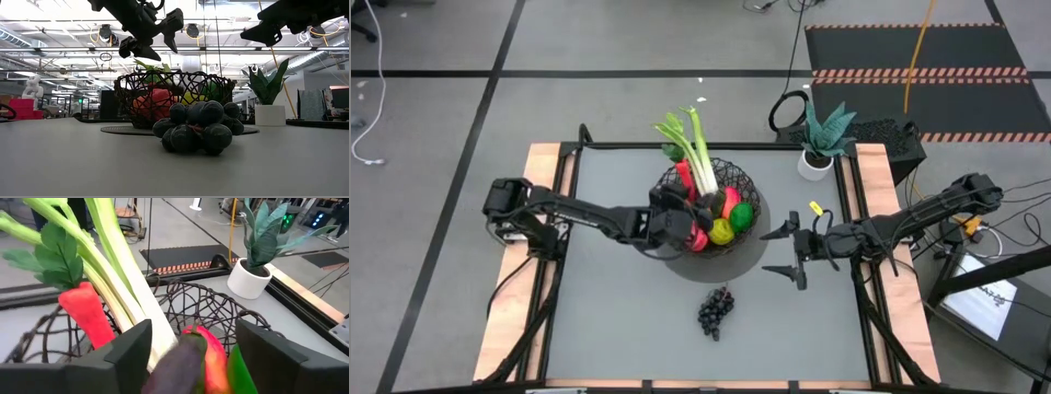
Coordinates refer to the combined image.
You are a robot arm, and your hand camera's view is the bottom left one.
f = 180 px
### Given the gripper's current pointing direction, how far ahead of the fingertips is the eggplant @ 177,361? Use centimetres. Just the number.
5.3

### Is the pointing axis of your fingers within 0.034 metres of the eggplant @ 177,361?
No

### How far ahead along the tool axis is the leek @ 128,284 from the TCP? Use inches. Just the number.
4.9

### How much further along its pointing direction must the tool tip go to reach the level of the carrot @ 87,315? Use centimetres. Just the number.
7.6

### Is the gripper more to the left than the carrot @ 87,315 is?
No

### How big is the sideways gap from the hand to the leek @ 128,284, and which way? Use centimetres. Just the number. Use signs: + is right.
-7.2

